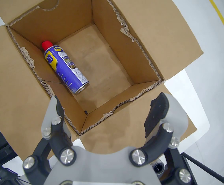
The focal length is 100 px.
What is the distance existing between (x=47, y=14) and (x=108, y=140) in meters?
0.342

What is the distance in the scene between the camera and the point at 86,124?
23.9 cm

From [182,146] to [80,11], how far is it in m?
0.656

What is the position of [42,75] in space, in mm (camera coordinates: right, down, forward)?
(-162, -38, 207)

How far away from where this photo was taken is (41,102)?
181 mm

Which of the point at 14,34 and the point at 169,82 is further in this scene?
the point at 169,82

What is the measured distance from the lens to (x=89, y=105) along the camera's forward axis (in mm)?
352

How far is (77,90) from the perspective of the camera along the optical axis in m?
0.283

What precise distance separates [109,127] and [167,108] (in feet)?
0.491

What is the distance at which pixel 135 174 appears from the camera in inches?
1.97

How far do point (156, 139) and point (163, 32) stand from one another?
9.38 inches

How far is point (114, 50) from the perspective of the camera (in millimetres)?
345

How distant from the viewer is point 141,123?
0.701 feet

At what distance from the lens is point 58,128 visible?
0.079 m

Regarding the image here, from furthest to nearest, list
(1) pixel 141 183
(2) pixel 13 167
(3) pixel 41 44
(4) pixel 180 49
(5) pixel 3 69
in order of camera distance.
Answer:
(2) pixel 13 167
(3) pixel 41 44
(4) pixel 180 49
(5) pixel 3 69
(1) pixel 141 183

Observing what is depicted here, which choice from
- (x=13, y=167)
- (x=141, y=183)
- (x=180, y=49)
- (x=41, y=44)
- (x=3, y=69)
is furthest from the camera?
(x=13, y=167)

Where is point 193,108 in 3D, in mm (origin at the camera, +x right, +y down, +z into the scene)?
(362, 73, 418)

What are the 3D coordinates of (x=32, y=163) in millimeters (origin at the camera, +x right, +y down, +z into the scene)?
(-56, 51, 60)

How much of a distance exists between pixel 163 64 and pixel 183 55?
0.055 metres

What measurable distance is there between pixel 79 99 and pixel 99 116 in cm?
14.0

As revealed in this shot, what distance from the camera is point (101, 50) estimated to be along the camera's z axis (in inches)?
13.89

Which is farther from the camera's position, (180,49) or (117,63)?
(117,63)

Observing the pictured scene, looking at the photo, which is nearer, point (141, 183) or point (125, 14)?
point (141, 183)
